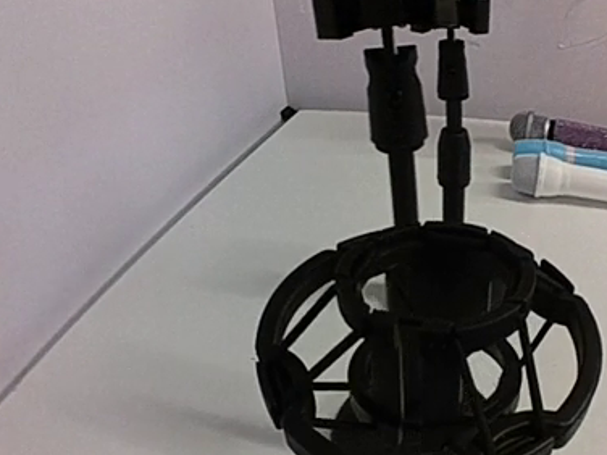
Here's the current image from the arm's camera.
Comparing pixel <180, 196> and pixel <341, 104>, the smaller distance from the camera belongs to pixel <180, 196>.
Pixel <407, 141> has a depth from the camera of 218 mm.
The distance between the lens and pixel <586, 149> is 579 mm.
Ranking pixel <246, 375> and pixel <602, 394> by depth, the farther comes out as pixel <246, 375>.
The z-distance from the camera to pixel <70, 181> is 517 mm.
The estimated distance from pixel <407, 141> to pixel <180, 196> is 509 mm.
